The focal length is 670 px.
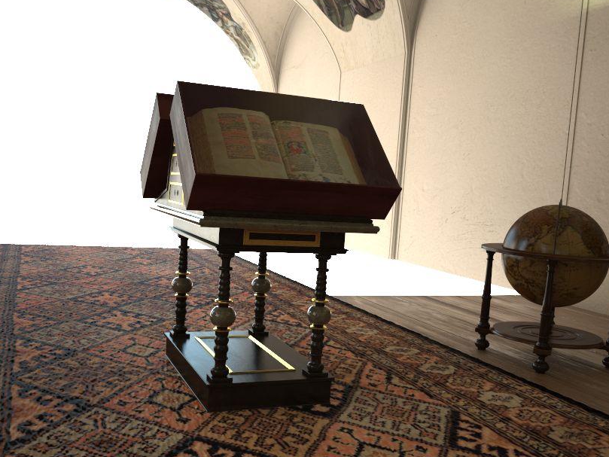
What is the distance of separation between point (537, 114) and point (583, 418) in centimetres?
676

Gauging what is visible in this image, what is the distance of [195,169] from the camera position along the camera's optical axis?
3544mm

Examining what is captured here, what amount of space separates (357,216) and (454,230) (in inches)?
323

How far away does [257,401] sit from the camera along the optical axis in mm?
4053

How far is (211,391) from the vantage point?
3935 millimetres

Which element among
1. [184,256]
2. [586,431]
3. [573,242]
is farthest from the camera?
[573,242]

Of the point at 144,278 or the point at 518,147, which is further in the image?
the point at 518,147

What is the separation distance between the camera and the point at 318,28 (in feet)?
59.2

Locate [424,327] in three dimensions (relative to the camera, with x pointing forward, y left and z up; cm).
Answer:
(700, -127, -105)

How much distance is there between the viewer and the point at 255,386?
4040 millimetres

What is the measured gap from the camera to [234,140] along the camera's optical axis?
150 inches

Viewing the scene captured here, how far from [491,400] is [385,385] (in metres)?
0.74

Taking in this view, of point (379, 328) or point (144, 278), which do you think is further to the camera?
point (144, 278)

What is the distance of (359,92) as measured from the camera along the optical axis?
15.4 m

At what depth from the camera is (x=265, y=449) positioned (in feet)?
11.3

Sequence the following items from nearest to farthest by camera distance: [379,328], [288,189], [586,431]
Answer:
[288,189], [586,431], [379,328]

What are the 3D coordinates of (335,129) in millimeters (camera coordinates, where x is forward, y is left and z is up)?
(4189, -193, 614)

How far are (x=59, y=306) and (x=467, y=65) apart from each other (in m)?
8.20

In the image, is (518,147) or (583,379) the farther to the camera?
(518,147)

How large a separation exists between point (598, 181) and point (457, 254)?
11.1 ft

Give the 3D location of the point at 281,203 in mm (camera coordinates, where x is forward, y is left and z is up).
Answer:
(3825, 133, 141)

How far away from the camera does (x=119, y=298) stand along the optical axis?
740cm

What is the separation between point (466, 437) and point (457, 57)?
9.50 metres
